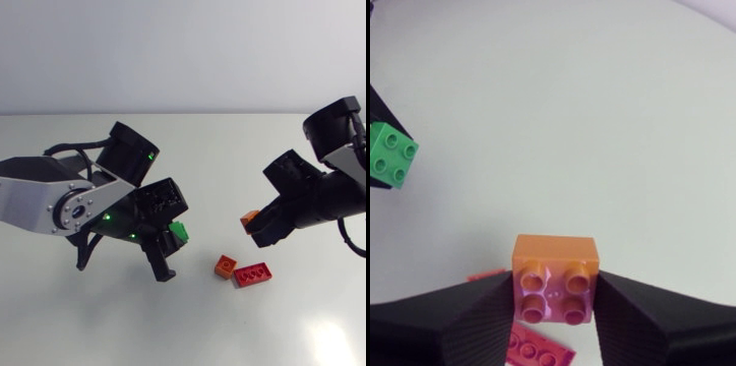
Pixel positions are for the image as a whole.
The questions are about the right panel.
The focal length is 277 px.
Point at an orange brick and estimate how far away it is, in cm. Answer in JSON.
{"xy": [556, 278], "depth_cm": 9.9}
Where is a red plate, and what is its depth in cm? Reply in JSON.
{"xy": [536, 355], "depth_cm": 18.1}
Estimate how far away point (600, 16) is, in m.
0.39
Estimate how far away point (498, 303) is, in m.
0.08
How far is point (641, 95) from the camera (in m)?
0.30
